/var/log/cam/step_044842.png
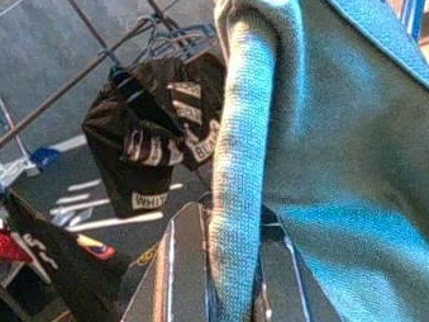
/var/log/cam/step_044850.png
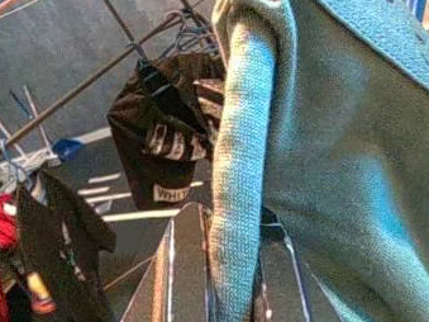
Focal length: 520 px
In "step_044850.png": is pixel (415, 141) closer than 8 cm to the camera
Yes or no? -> no
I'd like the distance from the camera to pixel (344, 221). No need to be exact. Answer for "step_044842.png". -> Along the camera's viewing axis, pixel (344, 221) is 12 cm out.
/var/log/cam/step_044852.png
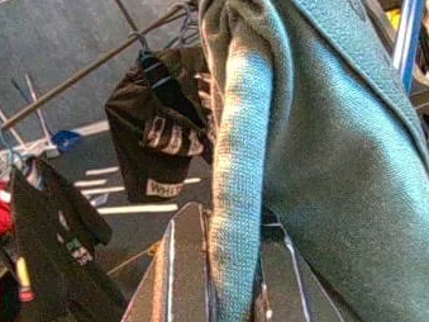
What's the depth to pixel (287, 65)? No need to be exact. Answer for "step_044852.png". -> Relative to the camera, pixel (287, 65) sits at a depth of 9 cm.
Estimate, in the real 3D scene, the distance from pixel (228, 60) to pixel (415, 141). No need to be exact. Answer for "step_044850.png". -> In the real scene, pixel (228, 60) and pixel (415, 141) are separated by 5 cm, point to point.
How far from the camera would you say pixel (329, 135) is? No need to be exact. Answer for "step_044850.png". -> The camera is separated from pixel (329, 135) by 11 cm.
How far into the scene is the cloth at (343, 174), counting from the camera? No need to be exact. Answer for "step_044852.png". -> In camera coordinates, the cloth at (343, 174) has a depth of 10 cm.
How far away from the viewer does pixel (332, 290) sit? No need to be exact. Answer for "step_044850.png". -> Pixel (332, 290) lies at roughly 11 cm from the camera.
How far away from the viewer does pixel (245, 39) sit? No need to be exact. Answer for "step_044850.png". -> The distance from the camera to pixel (245, 39) is 9 cm.
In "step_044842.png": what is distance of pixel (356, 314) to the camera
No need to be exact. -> Measured from the camera, pixel (356, 314) is 11 cm away.
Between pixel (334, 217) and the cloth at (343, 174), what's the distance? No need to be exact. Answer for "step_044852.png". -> The 3D distance between pixel (334, 217) and the cloth at (343, 174) comes to 1 cm.
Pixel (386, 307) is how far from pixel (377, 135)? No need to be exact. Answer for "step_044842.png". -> The actual distance between pixel (377, 135) and pixel (386, 307) is close to 4 cm.
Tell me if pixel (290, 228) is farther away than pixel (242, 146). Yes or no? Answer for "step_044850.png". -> yes
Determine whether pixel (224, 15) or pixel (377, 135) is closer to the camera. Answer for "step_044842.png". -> Between pixel (224, 15) and pixel (377, 135), the one more in the foreground is pixel (224, 15).
